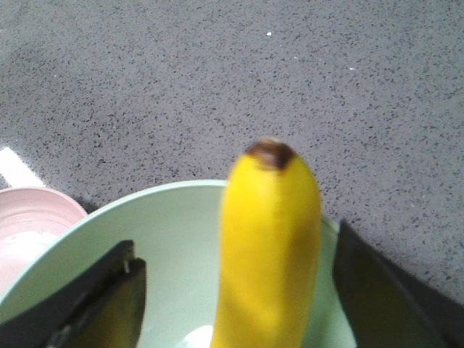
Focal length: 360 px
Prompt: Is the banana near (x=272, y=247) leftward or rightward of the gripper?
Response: right

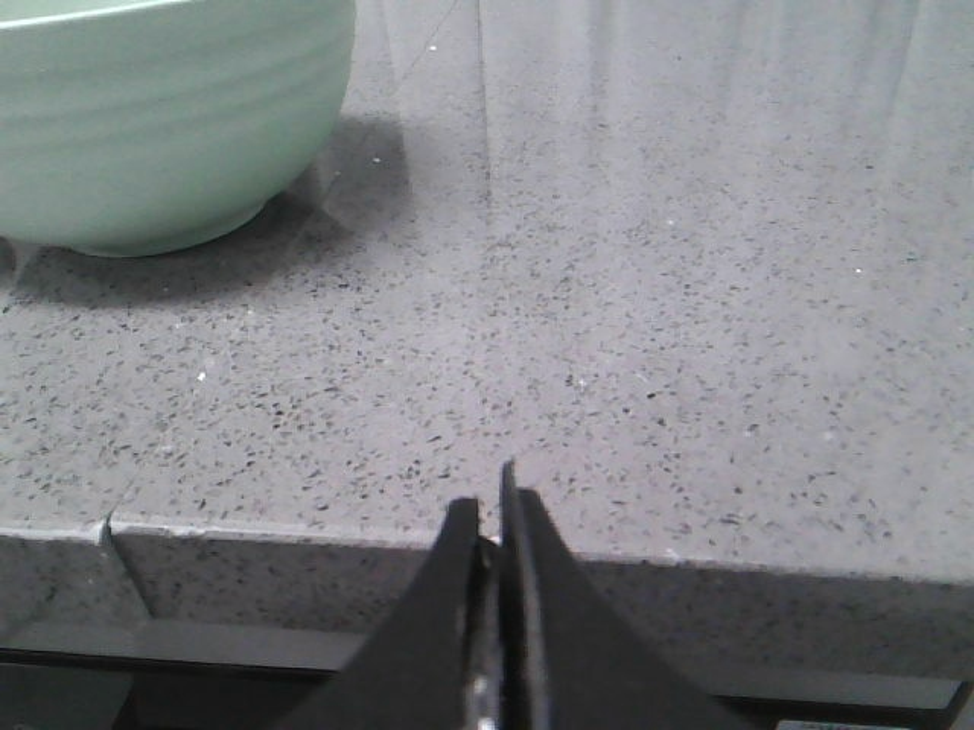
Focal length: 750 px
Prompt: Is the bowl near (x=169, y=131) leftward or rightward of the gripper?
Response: left

